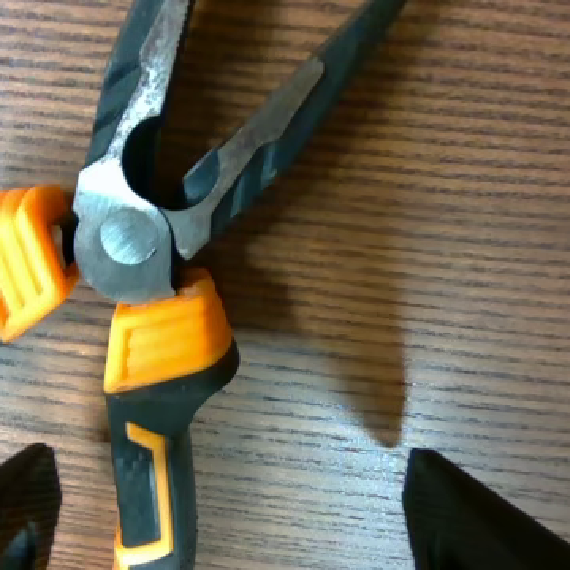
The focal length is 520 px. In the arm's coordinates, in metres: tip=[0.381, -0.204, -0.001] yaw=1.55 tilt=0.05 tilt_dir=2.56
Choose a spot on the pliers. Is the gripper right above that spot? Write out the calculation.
Pliers: pixel (0, 277)
Where the gripper would land: (230, 435)
Error right in the picture ≈ -0.033 m
Error up in the picture ≈ 0.041 m
Picture right, in the arm's axes = (cos(yaw), sin(yaw)) = (cos(1.55), sin(1.55)) = (0.021, 1.000)
Picture up, in the arm's axes = (-sin(yaw), cos(yaw)) = (-1.000, 0.021)
Move = error right × picture right + error up × picture up = -0.033 × (0.021, 1.000) + 0.041 × (-1.000, 0.021) = (-0.042, -0.032) m
New position = tip + move = (0.381, -0.204) + (-0.042, -0.032) = (0.339, -0.236) m
Distance to move = √((-0.042)² + (-0.032)²) = 0.053 m
Lined up (within 0.02 m)? 0.053 ≥ 0.02, so no
